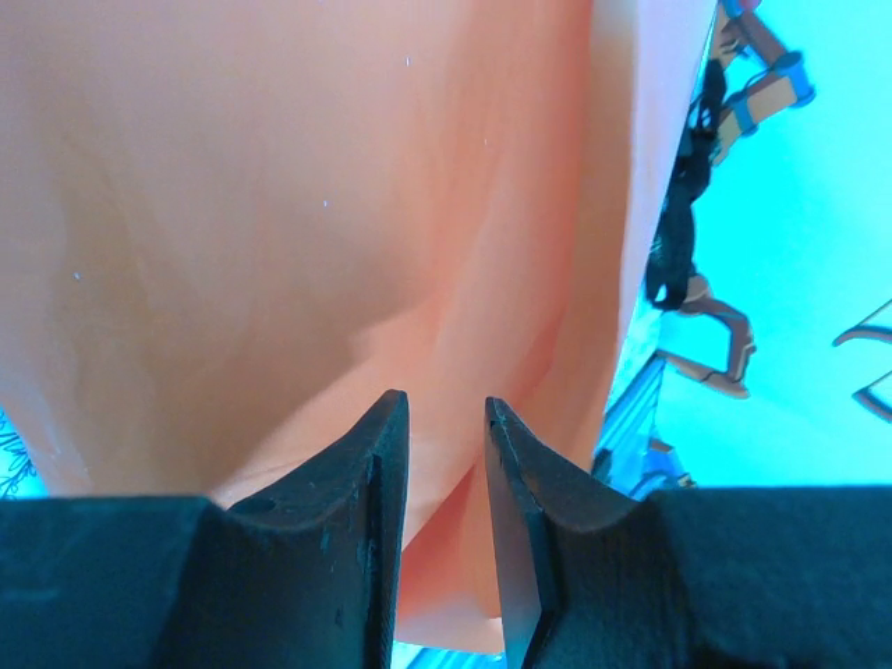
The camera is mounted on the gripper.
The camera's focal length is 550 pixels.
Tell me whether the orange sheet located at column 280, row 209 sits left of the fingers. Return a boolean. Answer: True
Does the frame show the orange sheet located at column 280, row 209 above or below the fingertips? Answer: Above
